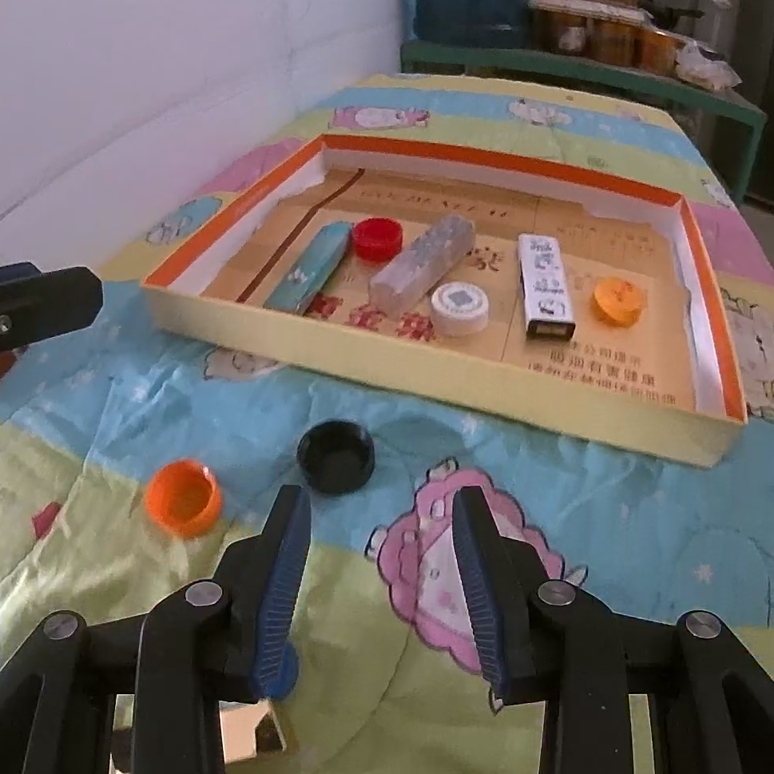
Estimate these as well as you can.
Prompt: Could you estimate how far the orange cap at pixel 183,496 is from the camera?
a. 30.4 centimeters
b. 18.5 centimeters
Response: b

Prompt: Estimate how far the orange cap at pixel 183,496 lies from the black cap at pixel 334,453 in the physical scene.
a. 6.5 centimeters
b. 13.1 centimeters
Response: a

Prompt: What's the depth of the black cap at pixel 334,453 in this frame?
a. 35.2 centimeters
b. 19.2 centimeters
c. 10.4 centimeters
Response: b

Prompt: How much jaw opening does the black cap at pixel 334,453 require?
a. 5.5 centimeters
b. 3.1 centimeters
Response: b

